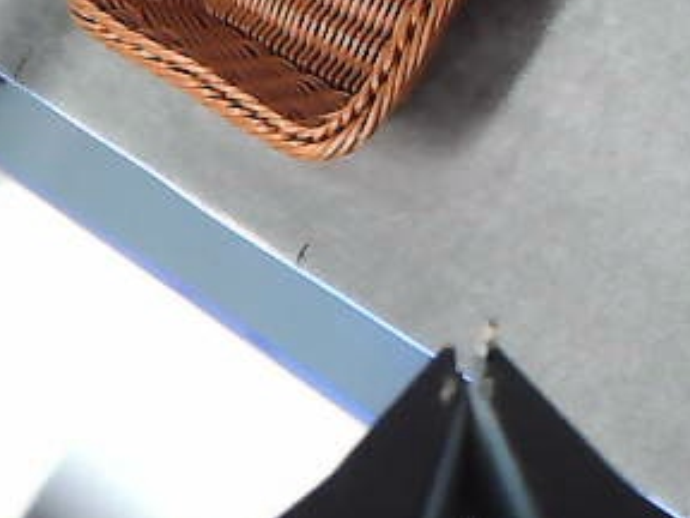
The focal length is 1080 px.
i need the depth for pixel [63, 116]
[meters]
0.579
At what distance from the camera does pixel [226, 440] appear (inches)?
19.2
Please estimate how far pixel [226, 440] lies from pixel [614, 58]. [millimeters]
234
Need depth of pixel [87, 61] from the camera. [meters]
0.579
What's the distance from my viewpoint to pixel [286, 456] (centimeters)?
47.4
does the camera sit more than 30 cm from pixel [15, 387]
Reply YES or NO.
YES.
